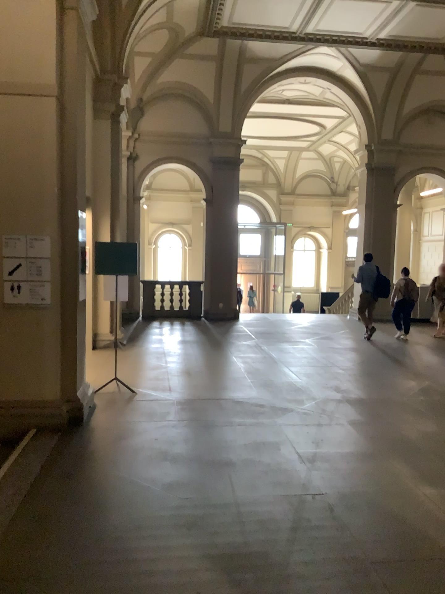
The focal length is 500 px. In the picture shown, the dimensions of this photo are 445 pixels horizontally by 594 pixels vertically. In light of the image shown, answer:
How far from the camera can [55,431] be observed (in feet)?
15.0

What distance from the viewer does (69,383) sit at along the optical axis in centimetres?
490

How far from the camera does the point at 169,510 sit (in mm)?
3203

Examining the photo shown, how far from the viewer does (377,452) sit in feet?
14.0

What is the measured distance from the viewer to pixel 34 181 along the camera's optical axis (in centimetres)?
462

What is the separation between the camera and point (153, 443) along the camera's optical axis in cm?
434

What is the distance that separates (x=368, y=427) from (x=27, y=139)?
4.26 m

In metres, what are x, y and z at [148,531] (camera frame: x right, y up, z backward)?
(-0.44, -1.43, -2.95)

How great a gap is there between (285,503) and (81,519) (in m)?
1.33

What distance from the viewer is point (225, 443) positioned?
4.38 m

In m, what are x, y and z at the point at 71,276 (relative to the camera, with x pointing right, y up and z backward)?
(-1.46, 0.14, -4.84)

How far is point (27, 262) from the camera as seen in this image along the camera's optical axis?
15.3 ft

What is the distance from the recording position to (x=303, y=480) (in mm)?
3697

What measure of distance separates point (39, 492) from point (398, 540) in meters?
2.37

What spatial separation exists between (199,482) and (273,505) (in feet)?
1.94

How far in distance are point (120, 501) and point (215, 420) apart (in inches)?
70.4

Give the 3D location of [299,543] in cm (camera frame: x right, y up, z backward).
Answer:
(45, -147, -288)
